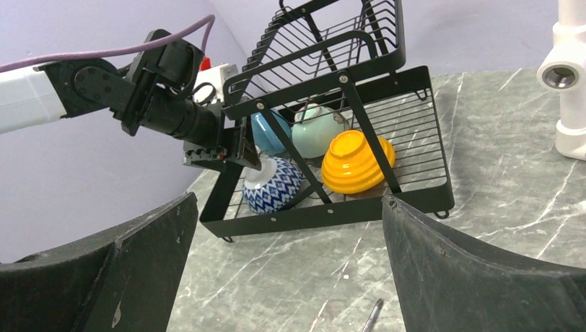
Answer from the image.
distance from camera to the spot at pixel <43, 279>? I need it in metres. Roughly 0.062 m.
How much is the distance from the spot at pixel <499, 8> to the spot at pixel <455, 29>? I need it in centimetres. My estimate is 7.5 cm.
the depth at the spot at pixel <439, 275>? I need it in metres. Around 0.087 m.
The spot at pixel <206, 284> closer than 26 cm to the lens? No
